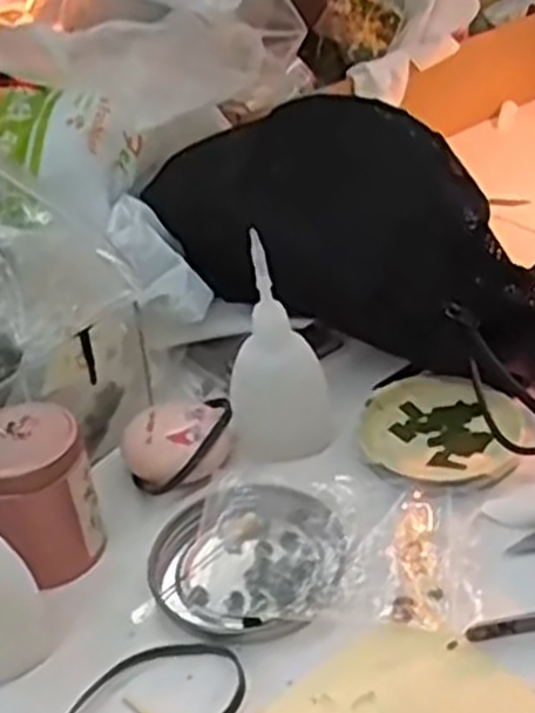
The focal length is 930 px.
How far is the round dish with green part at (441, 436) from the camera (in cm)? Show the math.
Edge pixels: (360, 420), (525, 440)
True size ≈ 8.1 cm
Size in pixels = √((525 − 360)² + (440 − 420)²) = 166 px
Distance from the camera = focal length × true size ÷ size in pixels = 930 × 8.1 ÷ 166 = 45.4 cm
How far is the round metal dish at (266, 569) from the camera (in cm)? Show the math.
Edge pixels: (152, 545), (345, 544)
True size ≈ 8.0 cm
Size in pixels = √((345 − 152)² + (545 − 544)²) = 193 px
Distance from the camera = focal length × true size ÷ size in pixels = 930 × 8.0 ÷ 193 = 38.5 cm
